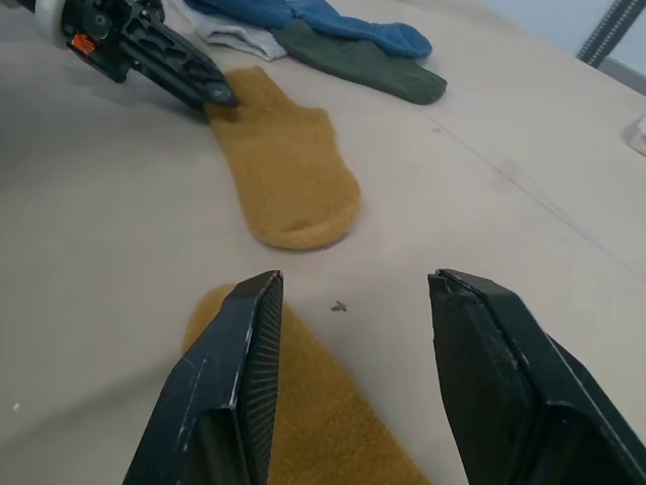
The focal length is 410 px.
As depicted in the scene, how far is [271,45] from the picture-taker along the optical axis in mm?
365

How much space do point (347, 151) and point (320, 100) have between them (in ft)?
0.230

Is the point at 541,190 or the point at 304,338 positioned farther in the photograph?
the point at 541,190

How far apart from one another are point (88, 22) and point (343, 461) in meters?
0.273

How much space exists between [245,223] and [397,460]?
0.141 meters

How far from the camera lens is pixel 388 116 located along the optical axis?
13.71 inches

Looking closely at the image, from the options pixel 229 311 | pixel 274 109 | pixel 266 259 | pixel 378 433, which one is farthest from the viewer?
pixel 274 109

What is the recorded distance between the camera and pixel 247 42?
0.369m

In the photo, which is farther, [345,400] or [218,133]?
[218,133]

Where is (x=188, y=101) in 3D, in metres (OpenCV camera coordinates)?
(-0.092, -0.096, 0.273)

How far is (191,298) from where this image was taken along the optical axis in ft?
0.624

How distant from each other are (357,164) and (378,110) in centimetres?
8.9

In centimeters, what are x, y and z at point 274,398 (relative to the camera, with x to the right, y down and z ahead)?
(-1.0, 3.2, 8.2)

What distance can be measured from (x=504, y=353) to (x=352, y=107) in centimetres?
31.0

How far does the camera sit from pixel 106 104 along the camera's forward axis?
27.3cm

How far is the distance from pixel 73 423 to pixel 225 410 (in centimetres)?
12.6

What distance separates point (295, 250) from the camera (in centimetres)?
22.5

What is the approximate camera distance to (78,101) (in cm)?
26.9

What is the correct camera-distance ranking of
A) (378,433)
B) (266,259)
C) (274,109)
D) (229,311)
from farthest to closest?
(274,109)
(266,259)
(378,433)
(229,311)

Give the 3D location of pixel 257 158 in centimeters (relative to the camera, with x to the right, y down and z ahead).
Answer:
(-4.4, -5.5, 26.7)

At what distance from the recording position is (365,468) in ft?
0.502

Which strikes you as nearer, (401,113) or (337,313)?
(337,313)

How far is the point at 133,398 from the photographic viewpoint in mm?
157
